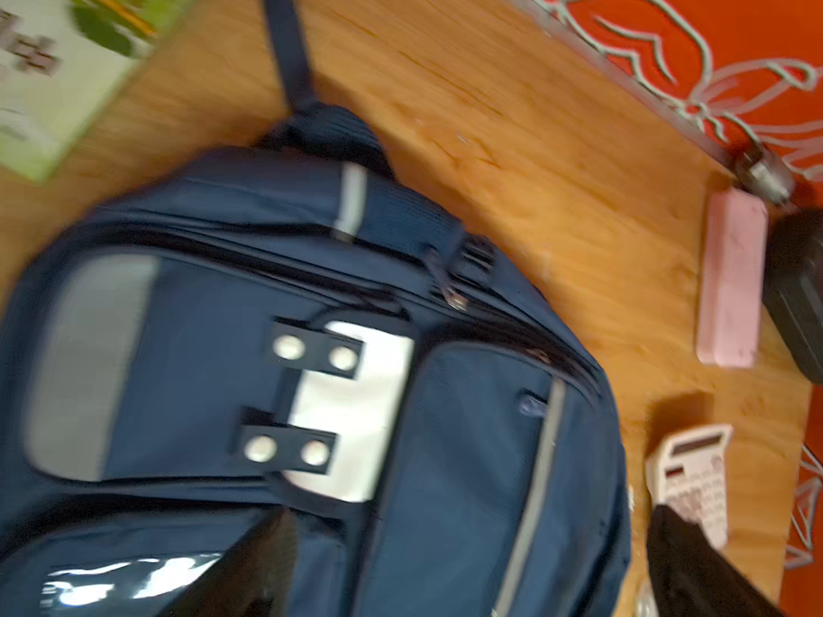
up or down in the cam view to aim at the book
Up
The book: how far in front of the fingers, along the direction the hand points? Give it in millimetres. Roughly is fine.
196 millimeters
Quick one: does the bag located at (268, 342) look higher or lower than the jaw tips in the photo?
Higher
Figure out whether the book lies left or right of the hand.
Left
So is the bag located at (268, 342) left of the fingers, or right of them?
Left
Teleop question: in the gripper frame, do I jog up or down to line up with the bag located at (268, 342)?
Down
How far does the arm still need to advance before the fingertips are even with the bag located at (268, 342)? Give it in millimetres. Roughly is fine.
139 millimeters
